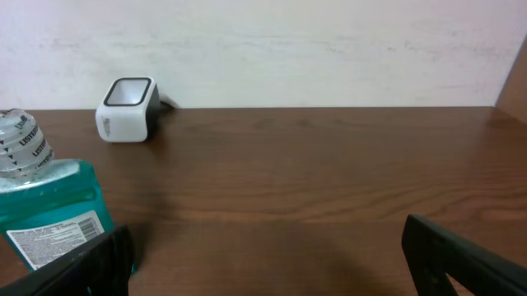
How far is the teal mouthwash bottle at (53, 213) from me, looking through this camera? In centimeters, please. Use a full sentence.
The range from the camera to the teal mouthwash bottle at (53, 213) is 18.7cm.
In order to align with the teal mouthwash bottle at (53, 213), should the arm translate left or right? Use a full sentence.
In this image, the teal mouthwash bottle at (53, 213) sits on the gripper's left.
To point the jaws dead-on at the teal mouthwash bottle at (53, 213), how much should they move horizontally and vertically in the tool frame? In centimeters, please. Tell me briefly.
Shift 14.7cm left and 4.9cm down.
